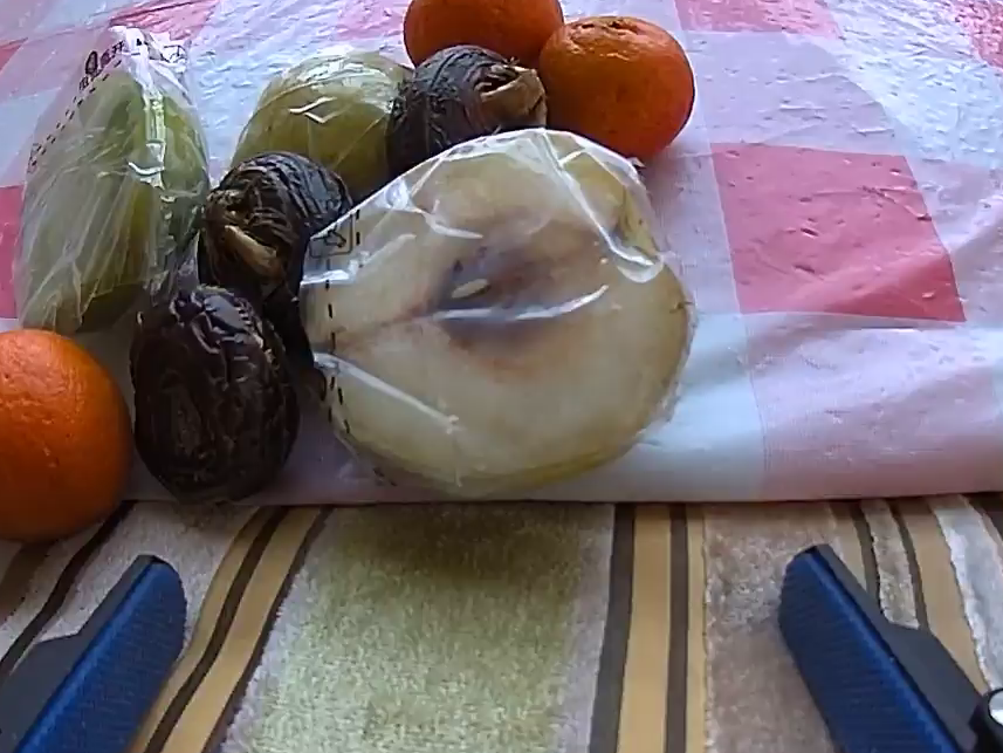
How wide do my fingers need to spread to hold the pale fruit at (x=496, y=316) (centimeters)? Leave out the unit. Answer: 5.8
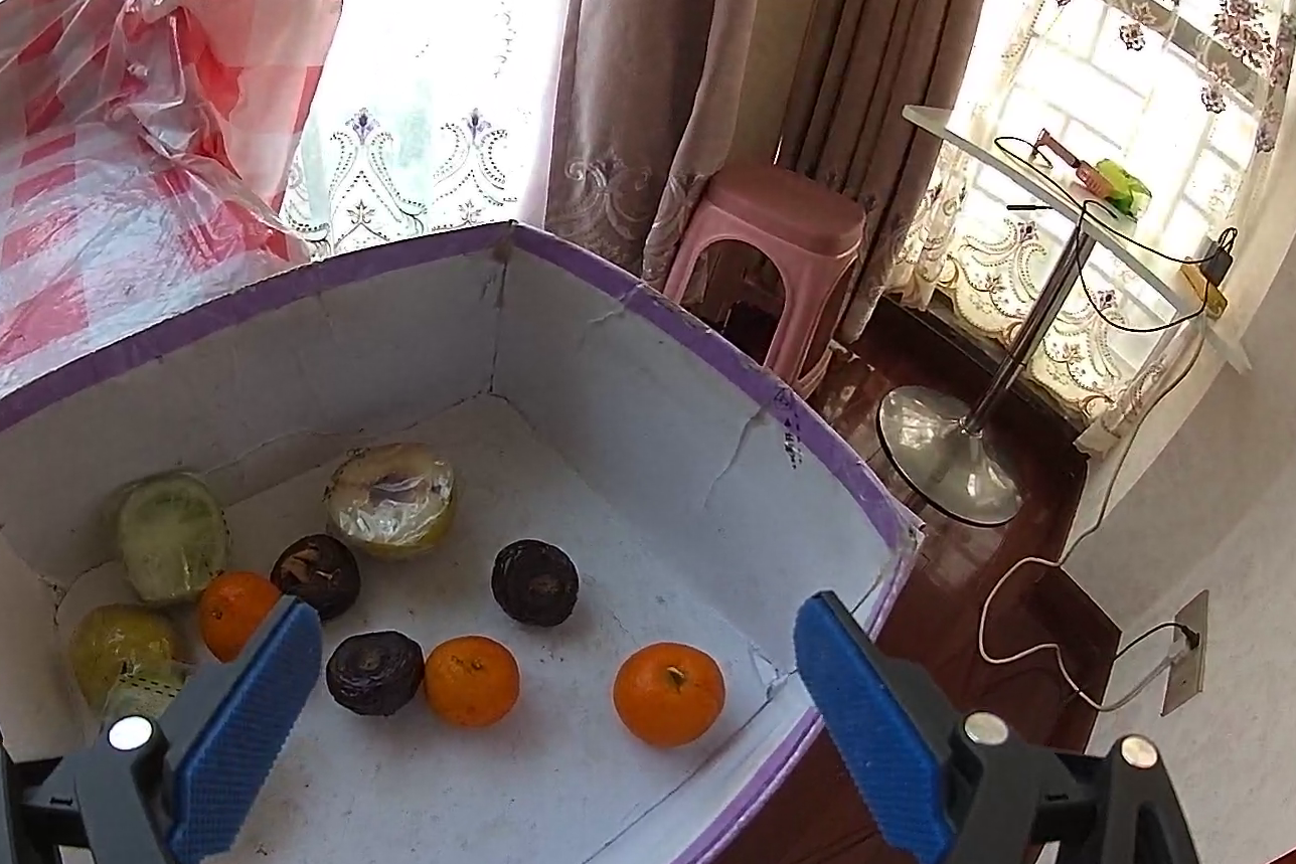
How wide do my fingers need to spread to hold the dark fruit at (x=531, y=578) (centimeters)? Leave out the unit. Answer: 3.9
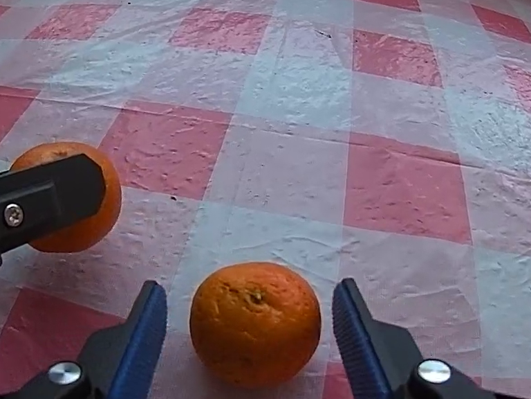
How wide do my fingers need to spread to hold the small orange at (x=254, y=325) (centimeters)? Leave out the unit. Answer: 3.6
